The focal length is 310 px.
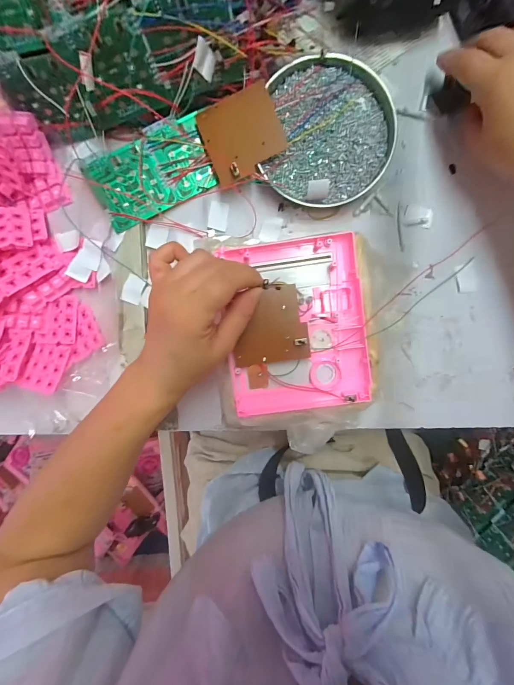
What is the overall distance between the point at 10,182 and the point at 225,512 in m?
0.432

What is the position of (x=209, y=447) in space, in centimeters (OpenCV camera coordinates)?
(-6.5, 14.5, 43.0)

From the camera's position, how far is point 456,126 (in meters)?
0.307

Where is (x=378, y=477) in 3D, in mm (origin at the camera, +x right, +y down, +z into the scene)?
(149, 165, 381)

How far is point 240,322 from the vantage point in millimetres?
253

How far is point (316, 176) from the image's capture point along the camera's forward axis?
1.039ft

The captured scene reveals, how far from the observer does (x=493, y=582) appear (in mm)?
213

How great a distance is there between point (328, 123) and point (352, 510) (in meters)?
0.370

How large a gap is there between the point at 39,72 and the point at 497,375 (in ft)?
1.717

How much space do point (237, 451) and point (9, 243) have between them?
1.121ft

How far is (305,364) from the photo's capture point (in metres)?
0.314

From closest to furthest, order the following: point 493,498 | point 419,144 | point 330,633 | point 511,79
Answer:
1. point 330,633
2. point 511,79
3. point 419,144
4. point 493,498

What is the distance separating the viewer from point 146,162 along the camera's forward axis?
0.315 metres

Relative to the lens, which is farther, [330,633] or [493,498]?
[493,498]

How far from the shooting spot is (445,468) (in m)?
0.675

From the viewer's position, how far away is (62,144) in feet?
1.032

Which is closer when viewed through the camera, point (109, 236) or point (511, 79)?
point (511, 79)

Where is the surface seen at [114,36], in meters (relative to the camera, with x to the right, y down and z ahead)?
(-0.113, -0.243, 0.247)

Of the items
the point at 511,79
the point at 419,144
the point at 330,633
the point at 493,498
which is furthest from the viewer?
the point at 493,498

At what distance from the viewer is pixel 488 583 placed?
0.699 ft

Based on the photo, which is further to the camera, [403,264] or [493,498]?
[493,498]

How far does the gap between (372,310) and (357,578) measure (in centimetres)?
21.5

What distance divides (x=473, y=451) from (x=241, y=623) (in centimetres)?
66.2
